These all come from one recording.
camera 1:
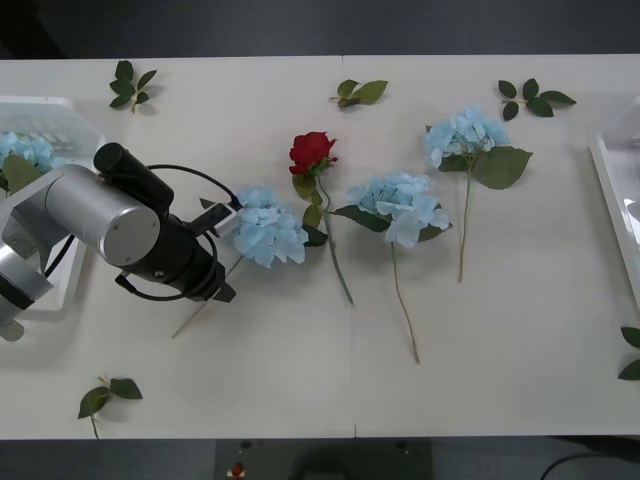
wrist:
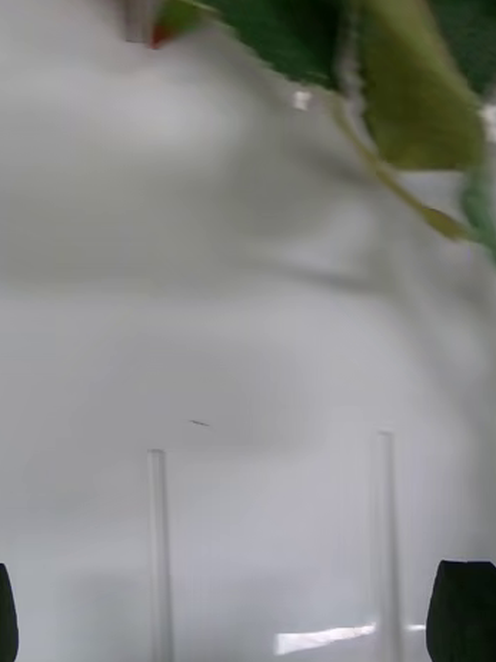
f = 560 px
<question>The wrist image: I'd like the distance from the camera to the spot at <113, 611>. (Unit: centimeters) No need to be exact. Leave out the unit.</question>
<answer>14</answer>
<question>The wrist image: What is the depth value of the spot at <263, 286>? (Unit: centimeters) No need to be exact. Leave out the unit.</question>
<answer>14</answer>
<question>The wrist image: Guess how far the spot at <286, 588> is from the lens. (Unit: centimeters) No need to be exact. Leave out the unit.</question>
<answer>15</answer>
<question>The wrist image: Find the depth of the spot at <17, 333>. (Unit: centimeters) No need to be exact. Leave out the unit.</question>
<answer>13</answer>
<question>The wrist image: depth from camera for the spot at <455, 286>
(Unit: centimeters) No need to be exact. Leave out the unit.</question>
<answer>16</answer>
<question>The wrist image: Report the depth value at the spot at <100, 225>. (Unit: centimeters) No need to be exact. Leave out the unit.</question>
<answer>14</answer>
